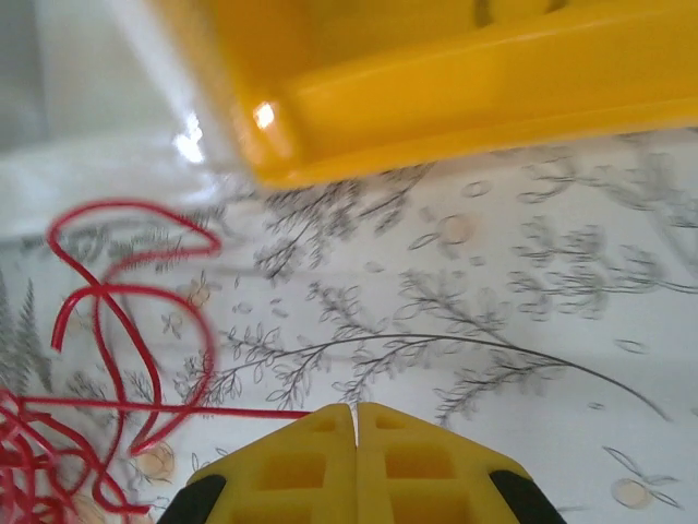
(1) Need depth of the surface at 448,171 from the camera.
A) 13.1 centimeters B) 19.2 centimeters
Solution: A)
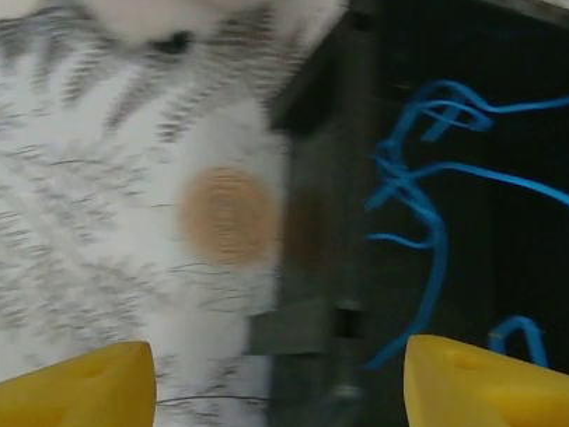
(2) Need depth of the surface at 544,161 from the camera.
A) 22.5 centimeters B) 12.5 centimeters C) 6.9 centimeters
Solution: A)
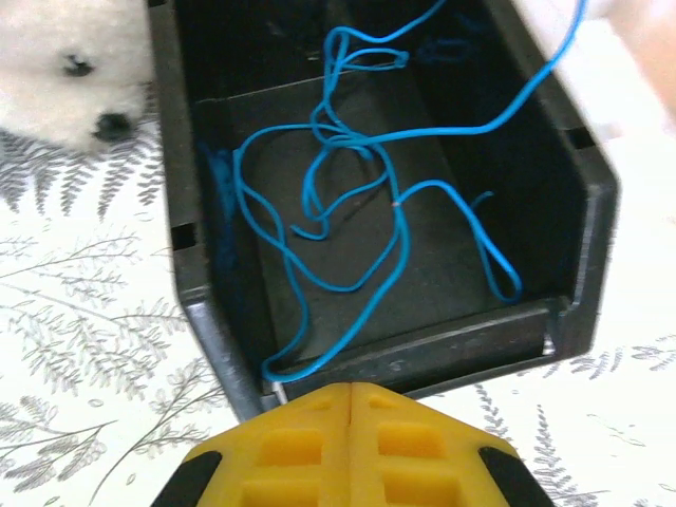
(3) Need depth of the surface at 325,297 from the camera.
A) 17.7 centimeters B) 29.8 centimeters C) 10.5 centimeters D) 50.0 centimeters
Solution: A)
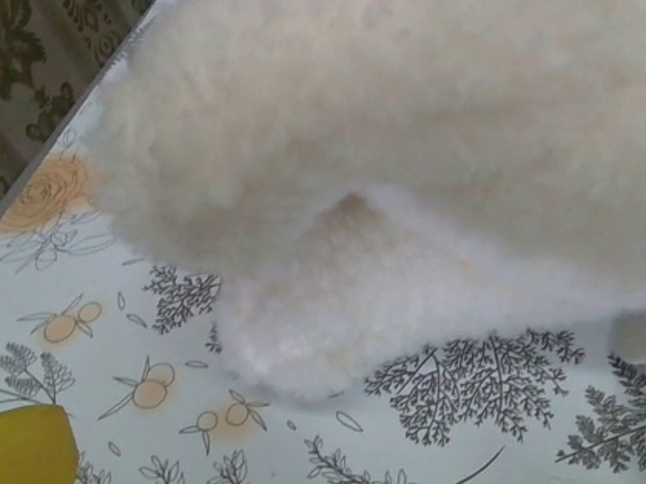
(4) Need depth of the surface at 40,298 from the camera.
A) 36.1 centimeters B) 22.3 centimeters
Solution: B)
